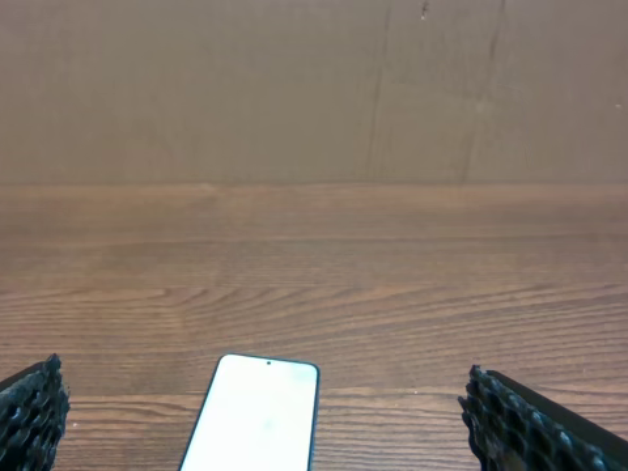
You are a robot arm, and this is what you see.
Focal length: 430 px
What is the current distance between the fingertips and the phone at (253, 436)? -> Around 18.9 centimetres.
